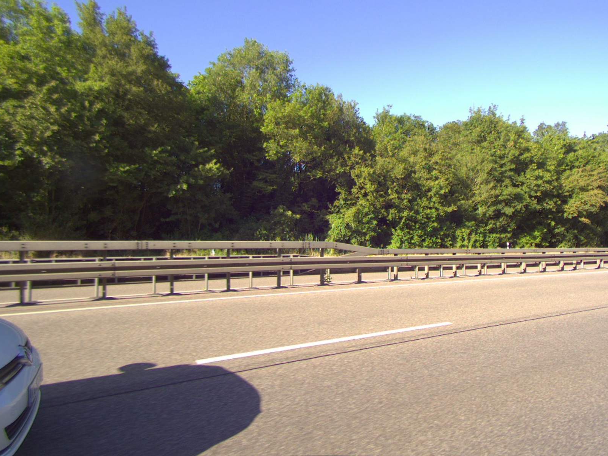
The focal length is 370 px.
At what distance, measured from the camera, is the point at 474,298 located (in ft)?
26.3

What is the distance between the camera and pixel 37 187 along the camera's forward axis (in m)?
22.7

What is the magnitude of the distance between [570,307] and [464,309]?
2307 mm

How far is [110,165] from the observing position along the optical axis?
21797mm

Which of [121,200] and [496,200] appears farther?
[496,200]

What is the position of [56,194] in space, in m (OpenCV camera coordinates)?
(-14.98, -1.93, 23.74)

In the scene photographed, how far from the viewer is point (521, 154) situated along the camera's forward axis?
3732cm

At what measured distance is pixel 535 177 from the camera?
37442mm

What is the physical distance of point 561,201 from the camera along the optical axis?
1596 inches

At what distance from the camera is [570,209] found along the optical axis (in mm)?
38564

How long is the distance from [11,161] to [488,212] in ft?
132

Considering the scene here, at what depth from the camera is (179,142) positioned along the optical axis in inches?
1050

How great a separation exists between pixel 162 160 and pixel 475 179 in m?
30.6

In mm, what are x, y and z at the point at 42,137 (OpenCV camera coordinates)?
(-13204, -4392, 19907)

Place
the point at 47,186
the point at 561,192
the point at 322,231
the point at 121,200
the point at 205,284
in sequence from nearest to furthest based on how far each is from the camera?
the point at 205,284 < the point at 47,186 < the point at 121,200 < the point at 322,231 < the point at 561,192

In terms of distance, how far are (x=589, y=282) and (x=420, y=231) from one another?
23.0 meters

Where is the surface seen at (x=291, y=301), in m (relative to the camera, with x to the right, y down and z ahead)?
(-0.25, 1.45, 7.72)

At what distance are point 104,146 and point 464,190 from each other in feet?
106

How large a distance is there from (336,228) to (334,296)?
73.0 ft

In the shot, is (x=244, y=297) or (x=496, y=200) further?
(x=496, y=200)

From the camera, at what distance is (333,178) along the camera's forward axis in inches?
1432

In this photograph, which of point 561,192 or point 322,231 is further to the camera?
point 561,192

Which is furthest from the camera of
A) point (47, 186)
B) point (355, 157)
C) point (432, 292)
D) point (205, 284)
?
point (355, 157)
